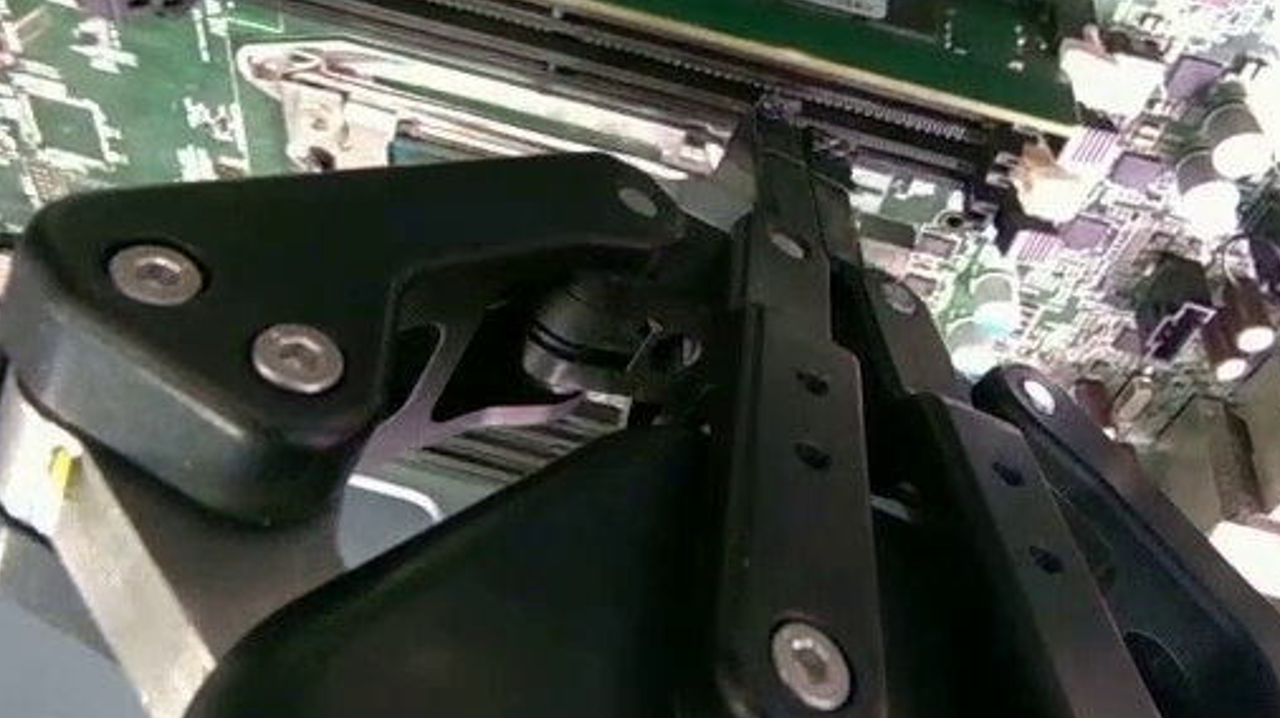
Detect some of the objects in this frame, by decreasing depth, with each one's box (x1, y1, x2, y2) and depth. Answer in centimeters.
- cylindrical capacitor: [1073, 379, 1118, 435]; 19.4 cm
- cylindrical capacitor: [944, 319, 999, 382]; 18.5 cm
- cylindrical capacitor: [969, 265, 1022, 339]; 17.9 cm
- cylindrical capacitor: [1199, 313, 1250, 382]; 17.2 cm
- cylindrical capacitor: [1219, 276, 1275, 356]; 16.7 cm
- cylindrical capacitor: [1176, 149, 1240, 238]; 15.4 cm
- cylindrical capacitor: [1202, 101, 1275, 180]; 14.7 cm

